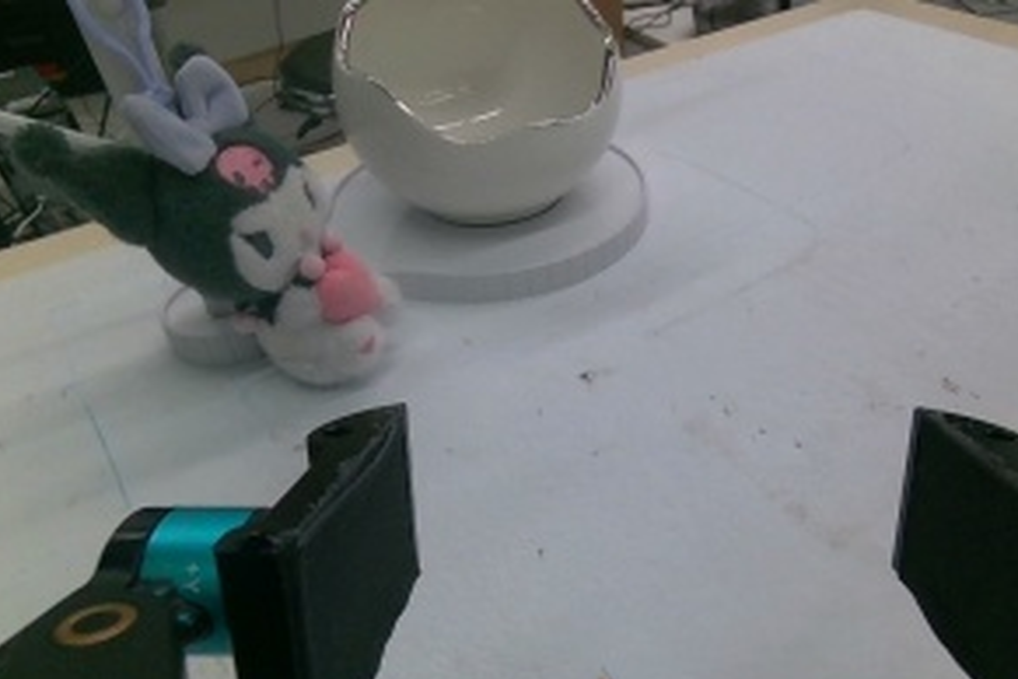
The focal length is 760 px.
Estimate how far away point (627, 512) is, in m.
0.260
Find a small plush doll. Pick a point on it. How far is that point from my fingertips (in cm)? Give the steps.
Where the fingertips would meet: pixel (649, 470), depth: about 11.4 cm
Small plush doll: pixel (211, 197), depth: about 25.2 cm
Forward = object depth - fingertip depth = 25.2 - 11.4 = 13.8 cm
Right of the fingertips: about -13.4 cm
Down from the fingertips: about -8.2 cm
Straight-line distance = sqrt(forward^2 + right^2 + down^2) = sqrt(13.8^2 + (-13.4)^2 + (-8.2)^2) = 20.9 cm
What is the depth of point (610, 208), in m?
0.386
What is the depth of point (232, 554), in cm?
6.9
